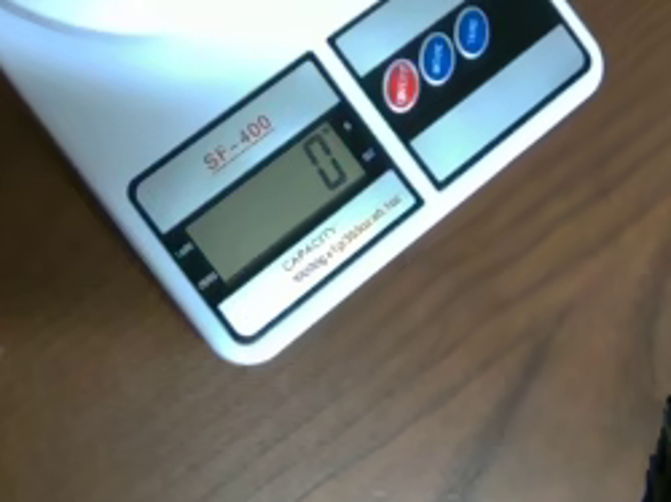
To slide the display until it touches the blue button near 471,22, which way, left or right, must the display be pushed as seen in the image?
right
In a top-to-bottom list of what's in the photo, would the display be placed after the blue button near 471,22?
yes
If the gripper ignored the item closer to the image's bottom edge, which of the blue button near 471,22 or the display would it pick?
the blue button
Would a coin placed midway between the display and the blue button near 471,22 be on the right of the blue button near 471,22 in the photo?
no
